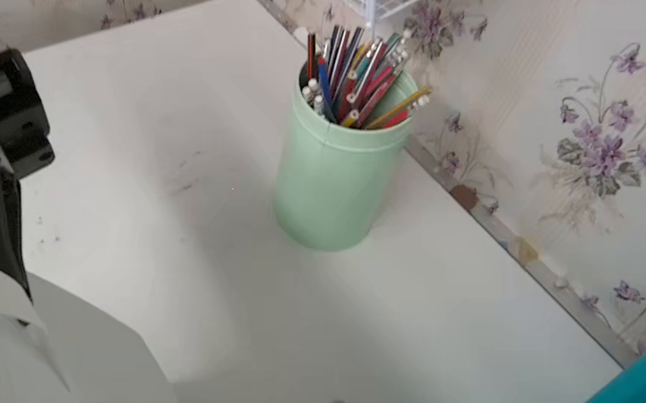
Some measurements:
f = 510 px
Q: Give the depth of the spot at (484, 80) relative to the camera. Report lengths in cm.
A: 58.3
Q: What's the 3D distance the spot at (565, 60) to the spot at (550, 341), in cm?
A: 23.6
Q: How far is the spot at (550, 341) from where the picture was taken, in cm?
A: 52.5
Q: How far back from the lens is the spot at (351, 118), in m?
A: 0.452
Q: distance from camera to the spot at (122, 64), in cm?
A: 62.4
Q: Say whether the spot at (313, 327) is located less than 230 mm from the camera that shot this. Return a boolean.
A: false
